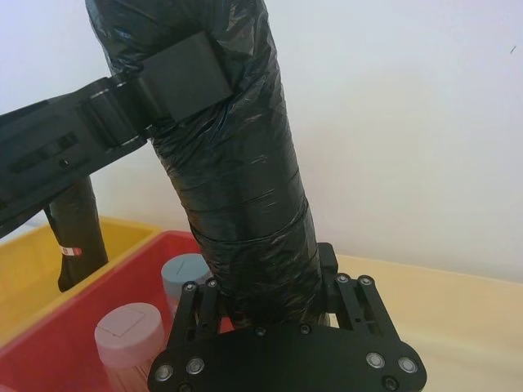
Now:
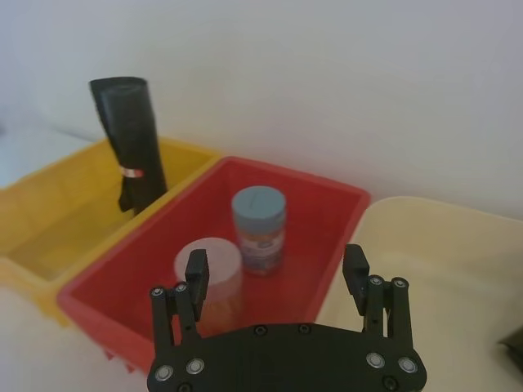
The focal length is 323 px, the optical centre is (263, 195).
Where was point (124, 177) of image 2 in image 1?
[64, 256]
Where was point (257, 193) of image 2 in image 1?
[185, 260]
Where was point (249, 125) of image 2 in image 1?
hidden
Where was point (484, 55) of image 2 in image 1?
[357, 135]
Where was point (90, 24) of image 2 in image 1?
hidden
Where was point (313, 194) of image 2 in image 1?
hidden
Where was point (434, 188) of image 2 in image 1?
[348, 245]
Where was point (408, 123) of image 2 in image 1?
[315, 191]
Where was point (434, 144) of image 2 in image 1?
[339, 206]
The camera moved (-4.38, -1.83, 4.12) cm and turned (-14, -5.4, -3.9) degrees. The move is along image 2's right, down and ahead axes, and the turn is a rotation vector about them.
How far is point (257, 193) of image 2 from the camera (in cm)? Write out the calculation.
Same point in image 1: (185, 260)
Lens distortion: small
Without the rotation = (185, 260) rotated by (14, 5.4, 3.9) degrees = (216, 176)
Shift in x = 216 - 257 = -41 px
Pixels from centre = 216 - 263 = -47 px
Depth = (focal length · move right - pixels from centre · move ahead) / shift = (323 · (-4.38) - (-47) · 4.12) / (-41) = (-1414.74 - (-193.64)) / (-41) = -1221.1 / (-41) = 29.8 cm
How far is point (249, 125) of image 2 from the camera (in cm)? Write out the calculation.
Same point in image 1: hidden, so can't triangulate
Depth ≈ 40.6 cm
